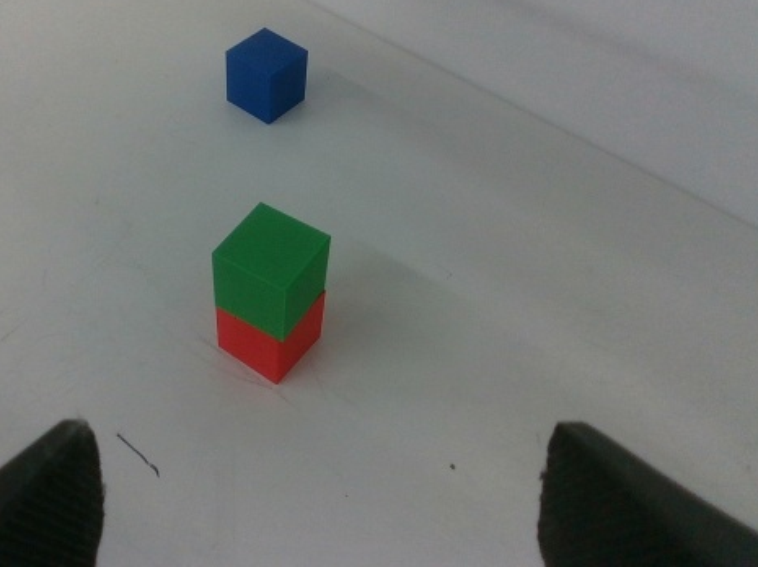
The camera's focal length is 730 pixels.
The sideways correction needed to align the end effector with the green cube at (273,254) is 1.3 cm left.
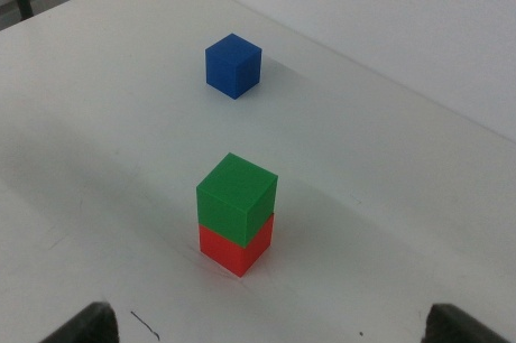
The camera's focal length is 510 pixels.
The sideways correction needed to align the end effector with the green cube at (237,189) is 1.3 cm left.
